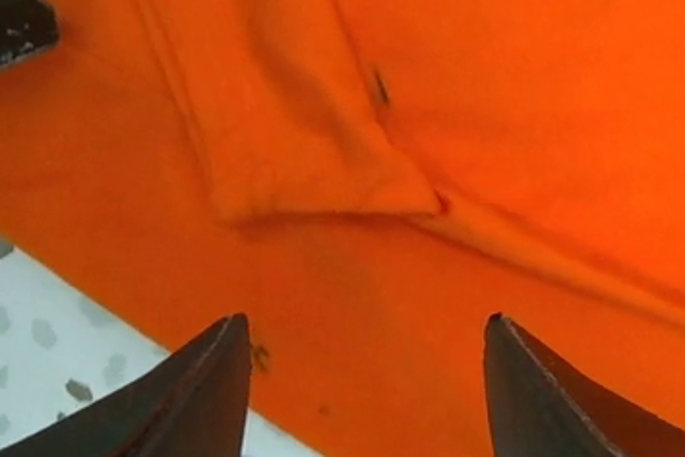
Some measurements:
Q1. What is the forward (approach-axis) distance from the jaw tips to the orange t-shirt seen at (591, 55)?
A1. 4.4 inches

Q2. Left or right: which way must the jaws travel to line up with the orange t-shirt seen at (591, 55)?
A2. right

